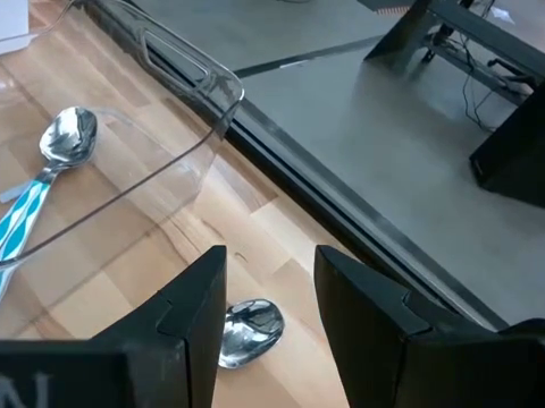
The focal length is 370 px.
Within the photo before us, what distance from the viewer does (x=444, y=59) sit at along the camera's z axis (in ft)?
9.592

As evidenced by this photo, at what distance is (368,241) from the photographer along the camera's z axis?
1.141ft

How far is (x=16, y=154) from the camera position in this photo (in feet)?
0.976

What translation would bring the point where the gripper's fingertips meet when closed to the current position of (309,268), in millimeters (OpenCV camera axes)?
(29, 38, 215)

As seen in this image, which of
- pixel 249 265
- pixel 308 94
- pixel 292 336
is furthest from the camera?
pixel 308 94

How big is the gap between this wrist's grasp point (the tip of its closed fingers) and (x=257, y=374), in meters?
0.174

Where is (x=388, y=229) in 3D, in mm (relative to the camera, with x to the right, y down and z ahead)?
(515, 113, 1691)

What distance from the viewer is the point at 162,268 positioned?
0.278 m

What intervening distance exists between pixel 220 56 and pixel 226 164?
6.594 ft

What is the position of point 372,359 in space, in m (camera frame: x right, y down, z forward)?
(0.020, 0.031, 0.075)

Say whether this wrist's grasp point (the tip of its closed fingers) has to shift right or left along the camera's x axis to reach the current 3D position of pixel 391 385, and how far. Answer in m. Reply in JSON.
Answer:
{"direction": "right", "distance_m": 0.019}

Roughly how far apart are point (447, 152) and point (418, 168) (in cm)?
34.2

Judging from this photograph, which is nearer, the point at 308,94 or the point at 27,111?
the point at 27,111

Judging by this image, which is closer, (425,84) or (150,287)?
(150,287)

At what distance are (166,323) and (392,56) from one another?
3.129m

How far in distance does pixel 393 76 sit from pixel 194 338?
2.954 m

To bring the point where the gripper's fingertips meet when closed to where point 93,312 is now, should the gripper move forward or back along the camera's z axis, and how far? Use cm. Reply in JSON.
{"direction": "forward", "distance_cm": 13.1}

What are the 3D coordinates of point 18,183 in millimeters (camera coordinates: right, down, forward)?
(-205, -17, 281)

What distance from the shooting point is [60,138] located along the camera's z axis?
29.4cm

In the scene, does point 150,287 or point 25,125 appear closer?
point 150,287

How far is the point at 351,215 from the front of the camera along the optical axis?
361 mm

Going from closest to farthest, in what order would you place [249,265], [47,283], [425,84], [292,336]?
[47,283] → [292,336] → [249,265] → [425,84]

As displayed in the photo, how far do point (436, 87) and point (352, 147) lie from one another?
4.135 ft

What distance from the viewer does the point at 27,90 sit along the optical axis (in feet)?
1.141

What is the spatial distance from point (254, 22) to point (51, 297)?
2.729m

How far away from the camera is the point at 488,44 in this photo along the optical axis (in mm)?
2280

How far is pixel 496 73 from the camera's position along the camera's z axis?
2769mm
